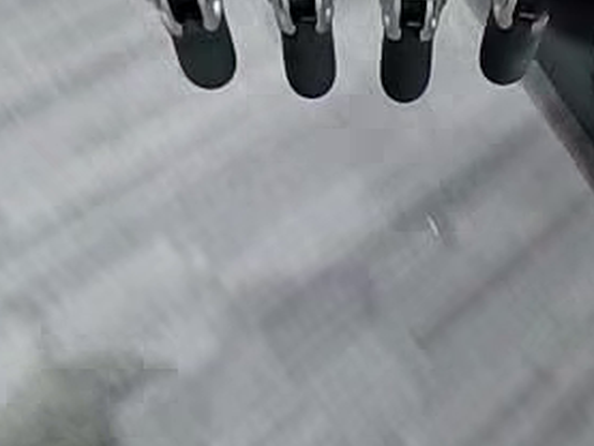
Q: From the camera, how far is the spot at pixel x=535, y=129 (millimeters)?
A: I'd estimate 766 millimeters.
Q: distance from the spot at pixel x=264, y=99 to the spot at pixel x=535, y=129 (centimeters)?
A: I get 32.2 centimeters.
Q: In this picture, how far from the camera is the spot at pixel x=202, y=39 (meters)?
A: 0.174 meters.
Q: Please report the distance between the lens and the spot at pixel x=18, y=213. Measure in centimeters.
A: 61.8 centimeters, roughly.
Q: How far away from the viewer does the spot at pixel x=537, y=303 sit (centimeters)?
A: Roughly 71.9 centimeters from the viewpoint.
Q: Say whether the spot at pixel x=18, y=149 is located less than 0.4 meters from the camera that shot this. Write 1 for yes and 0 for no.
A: 0
